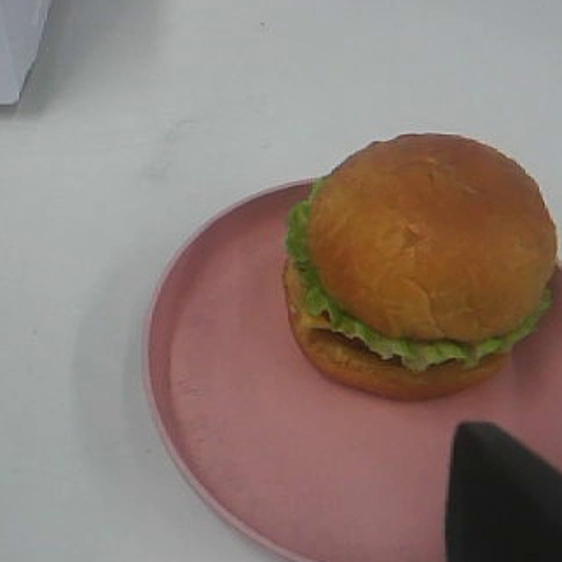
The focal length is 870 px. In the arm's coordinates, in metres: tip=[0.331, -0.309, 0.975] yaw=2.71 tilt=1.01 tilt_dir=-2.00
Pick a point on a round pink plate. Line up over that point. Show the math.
Round pink plate: at (241, 411)
Where the gripper would land: below the picture
Gap right in the picture ~ 0.020 m
Gap up in the picture ~ 0.133 m
Picture right, in the arm's axes = (cos(yaw), sin(yaw)) = (cos(2.71), sin(2.71)) = (-0.908, 0.418)
Picture up, in the arm's axes = (-sin(yaw), cos(yaw)) = (-0.418, -0.908)
Move = gap right * picture right + gap up * picture up = 0.020 * (-0.908, 0.418) + 0.133 * (-0.418, -0.908) = (-0.074, -0.112) m
New position = tip + move = (0.331, -0.309) + (-0.074, -0.112) = (0.257, -0.421) m
Length of the move = sqrt((-0.074)**2 + (-0.112)**2) = 0.134 m
Lined up before moving (within 0.02 m)? 0.134 >= 0.02, so no
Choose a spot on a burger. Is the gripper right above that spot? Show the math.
Burger: at (418, 262)
Where the gripper would land: below the picture
Gap right in the picture ~ 0.086 m
Gap up in the picture ~ 0.152 m
Picture right, in the arm's axes = (cos(yaw), sin(yaw)) = (cos(2.71), sin(2.71)) = (-0.908, 0.418)
Picture up, in the arm's axes = (-sin(yaw), cos(yaw)) = (-0.418, -0.908)
Move = gap right * picture right + gap up * picture up = 0.086 * (-0.908, 0.418) + 0.152 * (-0.418, -0.908) = (-0.142, -0.102) m
New position = tip + move = (0.331, -0.309) + (-0.142, -0.102) = (0.189, -0.411) m
Length of the move = sqrt((-0.142)**2 + (-0.102)**2) = 0.175 m
Lined up (within 0.02 m)? 0.175 >= 0.02, so no
